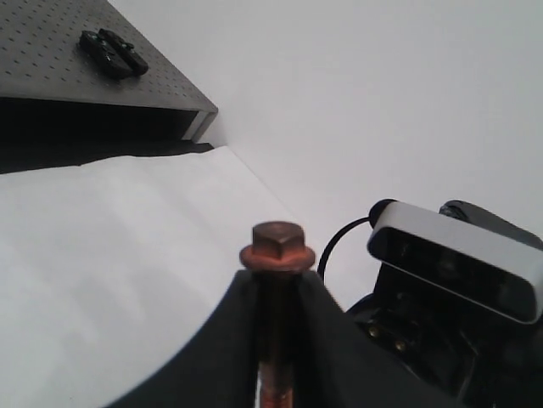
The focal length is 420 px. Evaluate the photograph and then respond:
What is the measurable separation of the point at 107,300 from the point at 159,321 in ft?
0.182

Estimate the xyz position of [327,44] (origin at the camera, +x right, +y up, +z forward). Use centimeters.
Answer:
(9.6, 24.8, 73.9)

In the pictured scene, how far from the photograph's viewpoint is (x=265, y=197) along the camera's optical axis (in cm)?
81.9

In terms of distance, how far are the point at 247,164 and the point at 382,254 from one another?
66.4 centimetres

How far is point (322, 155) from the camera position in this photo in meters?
0.780

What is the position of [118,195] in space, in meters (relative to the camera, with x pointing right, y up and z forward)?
(-0.196, -0.012, 0.534)

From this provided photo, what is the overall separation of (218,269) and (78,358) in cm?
22.7

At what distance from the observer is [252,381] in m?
0.092

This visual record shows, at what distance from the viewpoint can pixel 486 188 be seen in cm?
66.4

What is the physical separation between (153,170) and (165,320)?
0.270 meters

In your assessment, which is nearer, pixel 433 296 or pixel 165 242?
pixel 433 296

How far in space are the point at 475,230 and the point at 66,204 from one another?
1.377 ft

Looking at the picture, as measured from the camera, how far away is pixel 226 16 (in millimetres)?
816

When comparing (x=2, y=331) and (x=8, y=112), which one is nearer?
(x=2, y=331)

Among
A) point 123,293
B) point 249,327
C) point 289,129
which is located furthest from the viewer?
point 289,129

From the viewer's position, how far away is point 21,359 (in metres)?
0.314

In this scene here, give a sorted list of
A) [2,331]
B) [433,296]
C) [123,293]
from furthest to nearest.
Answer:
[123,293] > [2,331] > [433,296]

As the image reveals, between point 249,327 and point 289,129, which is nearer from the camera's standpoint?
point 249,327

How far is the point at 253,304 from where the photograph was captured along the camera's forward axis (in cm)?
9.4

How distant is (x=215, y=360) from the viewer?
0.238ft

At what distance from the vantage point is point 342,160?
764 mm

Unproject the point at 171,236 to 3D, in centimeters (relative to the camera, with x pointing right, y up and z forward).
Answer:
(-13.0, -6.5, 54.1)

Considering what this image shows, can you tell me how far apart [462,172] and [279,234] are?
0.647 metres
